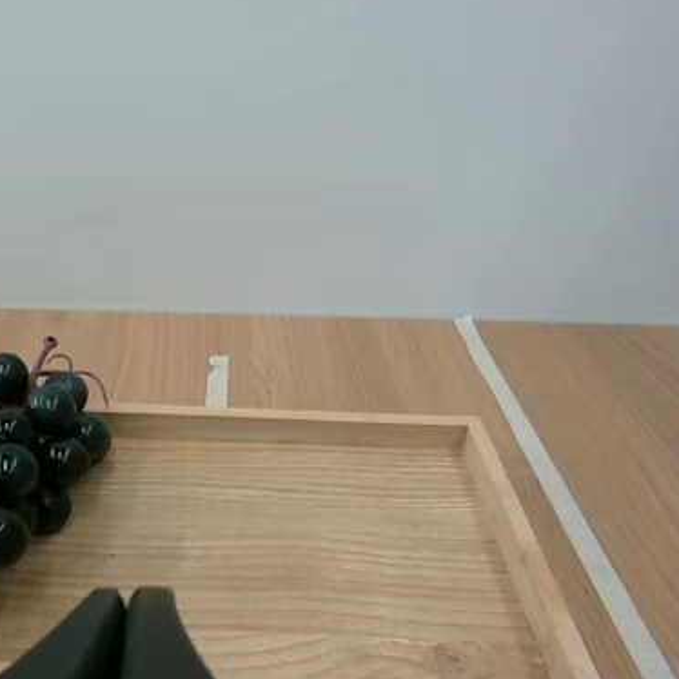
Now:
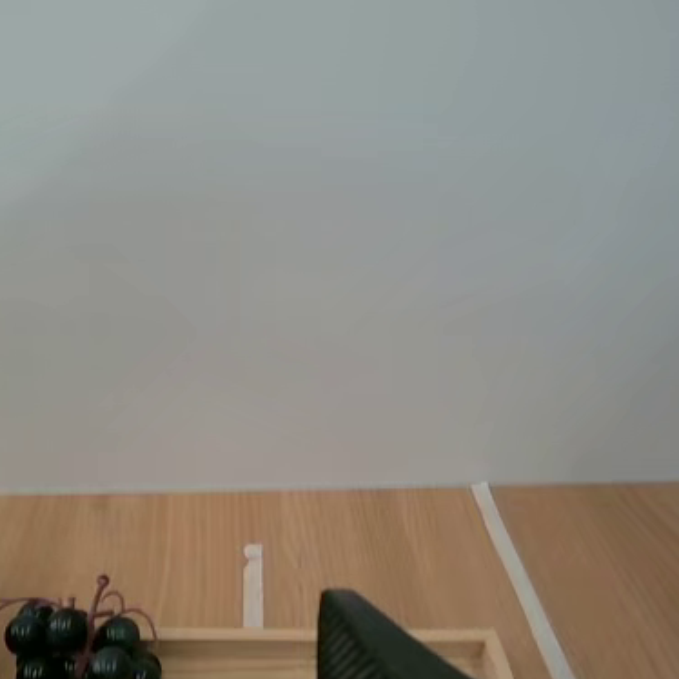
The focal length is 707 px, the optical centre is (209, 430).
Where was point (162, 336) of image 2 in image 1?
[131, 112]
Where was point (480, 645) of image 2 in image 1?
[462, 429]
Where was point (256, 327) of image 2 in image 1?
[236, 106]
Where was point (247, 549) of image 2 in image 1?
[213, 359]
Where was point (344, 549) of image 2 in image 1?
[316, 363]
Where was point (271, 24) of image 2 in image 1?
out of view
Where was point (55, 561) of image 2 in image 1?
hidden
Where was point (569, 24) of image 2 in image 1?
out of view
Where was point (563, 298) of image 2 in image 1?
[569, 88]
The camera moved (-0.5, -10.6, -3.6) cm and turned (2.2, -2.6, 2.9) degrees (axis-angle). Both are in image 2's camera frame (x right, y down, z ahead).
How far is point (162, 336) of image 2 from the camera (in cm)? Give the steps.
Same point in image 1: (131, 112)
Lens distortion: small
Without the rotation = (131, 112) rotated by (-2.2, 2.6, -2.9) degrees = (149, 149)
Disparity in y = 149 - 336 = -187 px
Pixels from centre = 149 - 430 = -281 px
Depth = (focal length * move down - pixels from centre * move ahead) / disparity = (707 * (-10.6) - (-281) * (-3.6)) / (-187) = (-7494.2 - 1011.6) / (-187) = -8505.8 / (-187) = 45.5 cm
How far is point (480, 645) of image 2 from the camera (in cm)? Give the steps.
Same point in image 1: (462, 429)
Lens distortion: small
Without the rotation = (462, 429) rotated by (-2.2, 2.6, -2.9) degrees = (499, 443)
Disparity in y = 443 - 645 = -202 px
Pixels from centre = 443 - 430 = 13 px
Depth = (focal length * move down - pixels from centre * move ahead) / disparity = (707 * (-10.6) - 13 * (-3.6)) / (-202) = (-7494.2 - (-46.8)) / (-202) = -7447.4 / (-202) = 36.9 cm
